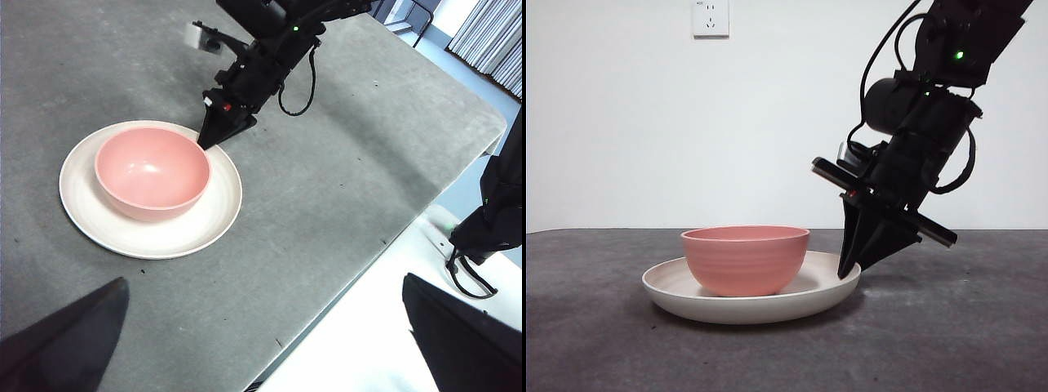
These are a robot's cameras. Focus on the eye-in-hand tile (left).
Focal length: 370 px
- Can you measure the bowl @ [151, 171] to the plate @ [223, 204]? (in centimeters) Round it. Digits only.
= 10
- how far apart the spot at pixel [111, 136] and the spot at pixel [77, 88]
(in centimeters) Round it. Digits only.
= 15
- Depth to the plate @ [223, 204], please. (in centimeters) Round it. Digits only.
= 46
- please estimate depth for the bowl @ [151, 171]
(in centimeters) Round it. Digits only.
= 47
- Estimate the depth separation of the spot at pixel [77, 88] relative to the spot at pixel [111, 136]. (in centimeters) Round it. Digits only.
= 9
- Depth reading at the spot at pixel [239, 153]? (in centimeters) Round it. Digits only.
= 54
- For the spot at pixel [84, 135] and the spot at pixel [402, 176], which is farther from the camera?
= spot at pixel [402, 176]
